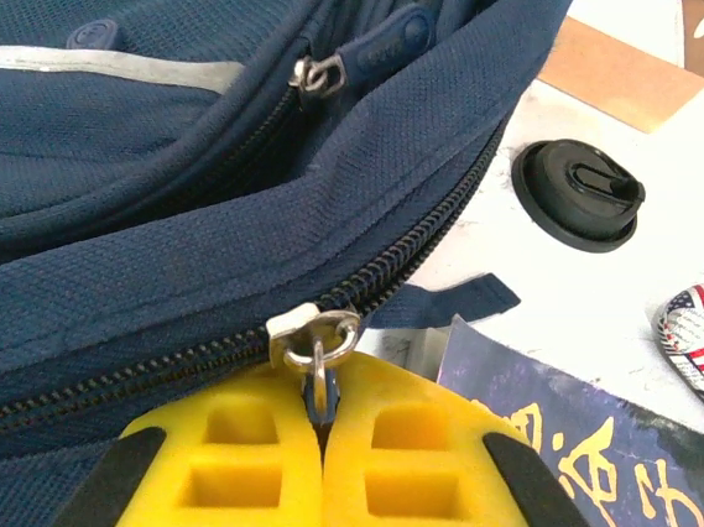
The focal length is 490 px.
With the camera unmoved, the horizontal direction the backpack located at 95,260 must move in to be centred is right.
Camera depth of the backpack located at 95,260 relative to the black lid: closer.
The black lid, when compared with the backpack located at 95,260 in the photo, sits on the right.
